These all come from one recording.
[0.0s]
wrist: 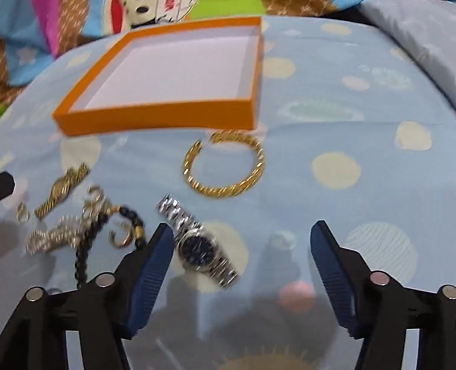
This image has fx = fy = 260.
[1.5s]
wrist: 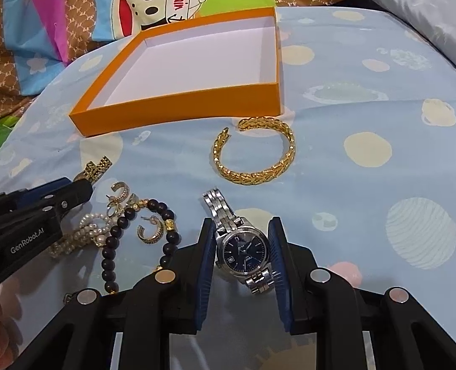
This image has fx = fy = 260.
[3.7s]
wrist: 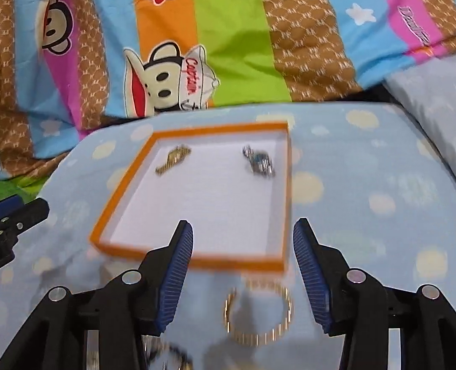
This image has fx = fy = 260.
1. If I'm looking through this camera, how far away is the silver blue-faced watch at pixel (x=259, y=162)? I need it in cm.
31.6 cm
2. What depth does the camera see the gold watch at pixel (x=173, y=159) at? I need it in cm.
37.1 cm
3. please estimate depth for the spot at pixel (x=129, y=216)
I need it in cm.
31.9 cm
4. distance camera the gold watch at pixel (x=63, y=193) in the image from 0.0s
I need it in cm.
19.6 cm
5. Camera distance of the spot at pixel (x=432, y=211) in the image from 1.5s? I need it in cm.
12.3 cm
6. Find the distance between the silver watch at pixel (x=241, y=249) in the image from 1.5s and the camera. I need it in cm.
11.5 cm
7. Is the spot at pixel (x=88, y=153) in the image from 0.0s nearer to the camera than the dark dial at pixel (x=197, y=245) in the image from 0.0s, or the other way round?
the dark dial at pixel (x=197, y=245) in the image from 0.0s
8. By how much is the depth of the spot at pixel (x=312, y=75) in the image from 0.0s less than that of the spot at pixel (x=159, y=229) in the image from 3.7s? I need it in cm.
4.1 cm
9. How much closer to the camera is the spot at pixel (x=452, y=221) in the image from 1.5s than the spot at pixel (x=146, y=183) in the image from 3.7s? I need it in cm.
24.2 cm
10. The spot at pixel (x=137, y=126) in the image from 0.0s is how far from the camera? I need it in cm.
21.9 cm
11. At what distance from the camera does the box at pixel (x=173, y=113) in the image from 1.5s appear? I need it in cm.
21.1 cm
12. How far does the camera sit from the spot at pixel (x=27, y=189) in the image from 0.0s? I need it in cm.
21.1 cm
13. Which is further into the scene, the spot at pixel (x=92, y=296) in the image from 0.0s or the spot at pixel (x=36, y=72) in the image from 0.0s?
the spot at pixel (x=36, y=72) in the image from 0.0s
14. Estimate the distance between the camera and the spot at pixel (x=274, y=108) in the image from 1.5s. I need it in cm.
19.5 cm
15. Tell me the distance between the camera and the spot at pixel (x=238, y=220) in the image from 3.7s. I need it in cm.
28.0 cm
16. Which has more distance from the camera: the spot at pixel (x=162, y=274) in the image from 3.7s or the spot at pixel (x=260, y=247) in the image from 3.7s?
the spot at pixel (x=260, y=247) in the image from 3.7s
